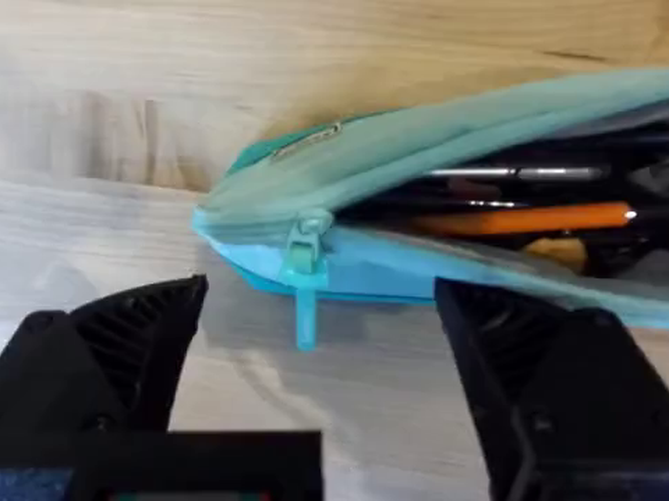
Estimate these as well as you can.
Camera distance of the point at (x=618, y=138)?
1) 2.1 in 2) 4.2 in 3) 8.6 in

3

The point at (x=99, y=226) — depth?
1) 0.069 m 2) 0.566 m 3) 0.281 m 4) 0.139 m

3

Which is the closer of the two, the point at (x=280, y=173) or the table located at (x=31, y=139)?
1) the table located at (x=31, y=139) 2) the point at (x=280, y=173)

2

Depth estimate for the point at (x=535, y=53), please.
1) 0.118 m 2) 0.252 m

2

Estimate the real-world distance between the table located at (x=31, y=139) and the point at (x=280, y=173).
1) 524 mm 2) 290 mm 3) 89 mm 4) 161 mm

4

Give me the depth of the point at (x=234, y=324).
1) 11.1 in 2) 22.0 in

1

